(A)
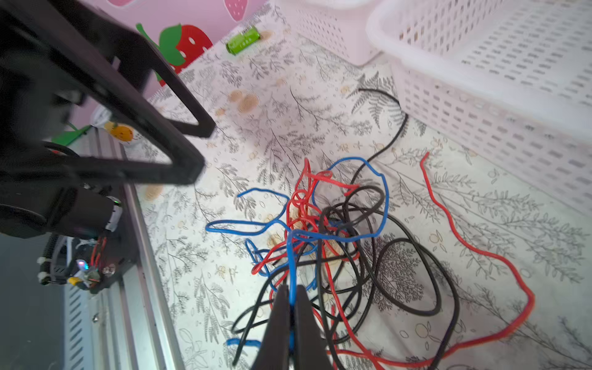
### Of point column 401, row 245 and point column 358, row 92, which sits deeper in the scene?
point column 358, row 92

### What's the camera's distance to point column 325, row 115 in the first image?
about 29.4 centimeters

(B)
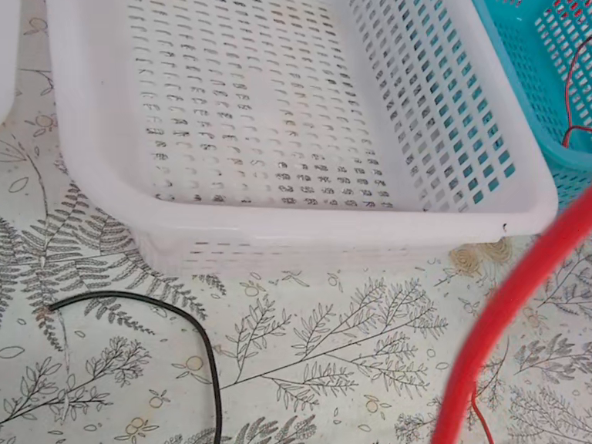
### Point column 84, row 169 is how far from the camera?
about 20.8 centimeters

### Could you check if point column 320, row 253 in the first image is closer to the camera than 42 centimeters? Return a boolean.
true

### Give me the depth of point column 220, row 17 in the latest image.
about 44.3 centimeters

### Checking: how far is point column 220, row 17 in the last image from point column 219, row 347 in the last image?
about 25.7 centimeters

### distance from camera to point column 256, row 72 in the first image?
about 39.1 centimeters

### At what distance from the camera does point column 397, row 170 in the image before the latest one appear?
about 22.8 centimeters

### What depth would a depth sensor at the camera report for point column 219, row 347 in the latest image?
about 29.9 centimeters

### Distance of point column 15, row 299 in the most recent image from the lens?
about 28.2 centimeters

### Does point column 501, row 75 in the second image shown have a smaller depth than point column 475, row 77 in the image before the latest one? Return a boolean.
false

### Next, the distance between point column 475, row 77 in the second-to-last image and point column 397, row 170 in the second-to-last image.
about 11.0 centimeters

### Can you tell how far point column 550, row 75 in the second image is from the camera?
about 59.7 centimeters

